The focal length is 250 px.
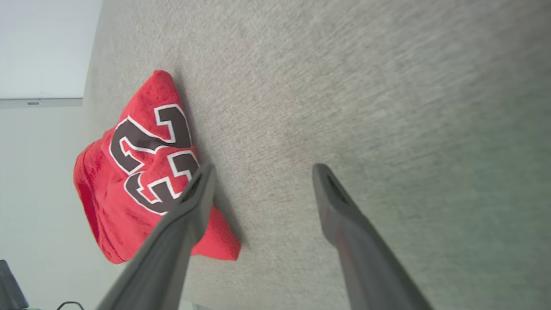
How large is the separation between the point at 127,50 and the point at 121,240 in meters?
0.210

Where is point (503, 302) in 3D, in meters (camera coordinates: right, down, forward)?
(0.084, 0.055, 0.090)

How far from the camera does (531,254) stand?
3.24 inches

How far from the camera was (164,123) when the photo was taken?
17.4 cm

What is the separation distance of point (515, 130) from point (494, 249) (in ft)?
0.140

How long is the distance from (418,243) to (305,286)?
0.077 m

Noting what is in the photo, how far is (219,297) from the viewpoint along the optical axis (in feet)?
0.757

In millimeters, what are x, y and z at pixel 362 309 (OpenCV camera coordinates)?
(23, 40, 64)

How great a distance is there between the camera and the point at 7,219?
668 mm

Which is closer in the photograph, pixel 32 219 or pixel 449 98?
pixel 449 98

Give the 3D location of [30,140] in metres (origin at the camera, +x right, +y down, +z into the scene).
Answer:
(-0.836, -0.050, 0.762)

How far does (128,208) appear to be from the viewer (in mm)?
226

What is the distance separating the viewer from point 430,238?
0.330 feet

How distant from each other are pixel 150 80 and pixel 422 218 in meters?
0.190

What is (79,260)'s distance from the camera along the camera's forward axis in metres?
0.757

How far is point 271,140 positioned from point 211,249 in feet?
0.310

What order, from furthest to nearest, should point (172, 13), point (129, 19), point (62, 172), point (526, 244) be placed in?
point (62, 172) → point (129, 19) → point (172, 13) → point (526, 244)

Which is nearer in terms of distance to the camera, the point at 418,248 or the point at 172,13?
the point at 418,248

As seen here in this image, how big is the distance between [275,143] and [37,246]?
3.201 ft

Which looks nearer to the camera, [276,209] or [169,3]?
[276,209]

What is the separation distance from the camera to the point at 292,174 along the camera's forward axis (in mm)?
137

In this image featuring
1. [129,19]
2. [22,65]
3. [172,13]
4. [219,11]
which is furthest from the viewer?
[22,65]

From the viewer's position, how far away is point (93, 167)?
10.32 inches
